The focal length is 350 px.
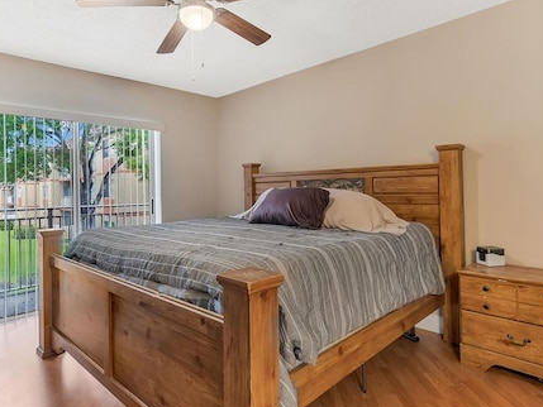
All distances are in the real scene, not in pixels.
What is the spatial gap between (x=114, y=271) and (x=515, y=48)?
296cm

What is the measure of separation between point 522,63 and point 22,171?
162 inches

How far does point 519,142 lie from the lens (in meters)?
2.45

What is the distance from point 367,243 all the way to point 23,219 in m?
3.06

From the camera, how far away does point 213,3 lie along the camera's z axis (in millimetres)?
2154

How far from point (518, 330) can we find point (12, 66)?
4.35 m

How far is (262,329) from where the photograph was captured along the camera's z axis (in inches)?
44.3

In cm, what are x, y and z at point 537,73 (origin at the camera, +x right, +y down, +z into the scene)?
(175, -86, 236)

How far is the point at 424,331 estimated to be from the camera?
294cm

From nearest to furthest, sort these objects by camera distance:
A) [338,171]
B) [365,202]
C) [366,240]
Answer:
[366,240], [365,202], [338,171]

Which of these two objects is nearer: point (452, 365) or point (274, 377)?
point (274, 377)

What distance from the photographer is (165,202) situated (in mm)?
4182

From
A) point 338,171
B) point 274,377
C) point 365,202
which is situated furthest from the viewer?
point 338,171

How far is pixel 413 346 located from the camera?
266cm

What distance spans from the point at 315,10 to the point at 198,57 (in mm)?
1272

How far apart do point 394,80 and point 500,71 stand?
0.77 metres

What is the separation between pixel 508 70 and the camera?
97.2 inches

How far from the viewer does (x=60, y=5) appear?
7.18 ft

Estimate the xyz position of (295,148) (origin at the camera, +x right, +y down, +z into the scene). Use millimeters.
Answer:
(257, -616, 3850)

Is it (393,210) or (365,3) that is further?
(393,210)

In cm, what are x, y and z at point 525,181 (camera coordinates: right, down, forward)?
(171, -16, 244)

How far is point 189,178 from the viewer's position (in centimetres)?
443

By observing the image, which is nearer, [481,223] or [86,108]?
[481,223]
